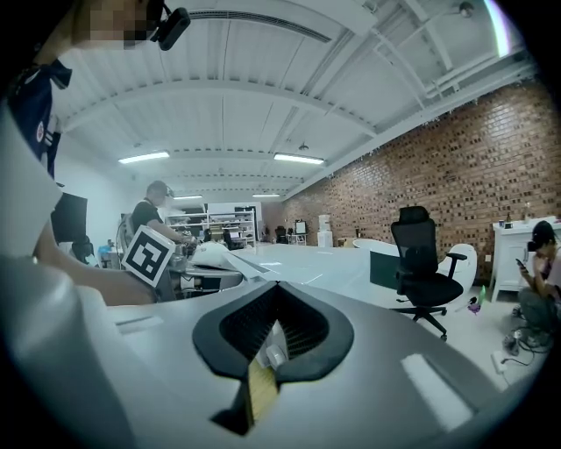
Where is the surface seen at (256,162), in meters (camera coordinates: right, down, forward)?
(-0.669, -1.600, 3.380)

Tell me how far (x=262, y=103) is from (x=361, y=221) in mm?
2928

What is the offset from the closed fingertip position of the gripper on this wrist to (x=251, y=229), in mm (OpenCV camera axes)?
(-1073, 218, 4587)

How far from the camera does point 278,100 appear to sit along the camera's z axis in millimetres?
1400

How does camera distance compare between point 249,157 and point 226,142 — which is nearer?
point 226,142

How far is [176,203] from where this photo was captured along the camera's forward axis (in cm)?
395.7

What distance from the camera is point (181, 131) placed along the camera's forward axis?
1818 mm

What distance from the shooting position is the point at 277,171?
158.65 inches

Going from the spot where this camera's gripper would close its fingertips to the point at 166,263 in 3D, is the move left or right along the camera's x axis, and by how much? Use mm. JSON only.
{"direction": "left", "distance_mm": 149}

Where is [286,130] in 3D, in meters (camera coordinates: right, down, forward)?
(0.099, -1.789, 2.290)

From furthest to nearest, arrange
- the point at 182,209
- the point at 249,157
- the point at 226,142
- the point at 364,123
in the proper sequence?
the point at 182,209, the point at 249,157, the point at 226,142, the point at 364,123

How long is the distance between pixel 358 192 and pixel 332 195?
87.1 centimetres

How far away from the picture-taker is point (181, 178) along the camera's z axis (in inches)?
138.86

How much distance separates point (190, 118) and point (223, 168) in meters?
1.911

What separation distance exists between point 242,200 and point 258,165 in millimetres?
1455

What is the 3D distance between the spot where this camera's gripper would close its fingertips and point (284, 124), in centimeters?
274.4

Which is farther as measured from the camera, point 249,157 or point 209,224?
point 209,224

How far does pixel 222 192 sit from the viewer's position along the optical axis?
4.319 m

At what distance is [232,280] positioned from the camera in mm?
215

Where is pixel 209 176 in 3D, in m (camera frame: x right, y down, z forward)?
(-2.275, -1.425, 3.774)

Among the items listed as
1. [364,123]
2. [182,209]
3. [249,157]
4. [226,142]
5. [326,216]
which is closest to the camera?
[364,123]

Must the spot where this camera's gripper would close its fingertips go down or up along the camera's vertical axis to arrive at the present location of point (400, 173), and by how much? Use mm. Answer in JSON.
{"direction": "up", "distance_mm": 899}

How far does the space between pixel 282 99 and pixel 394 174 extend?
7.259 ft

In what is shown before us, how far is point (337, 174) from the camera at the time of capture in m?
3.298

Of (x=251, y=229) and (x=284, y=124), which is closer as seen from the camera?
(x=284, y=124)

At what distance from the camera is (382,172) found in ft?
6.870

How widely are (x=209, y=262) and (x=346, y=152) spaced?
3586 millimetres
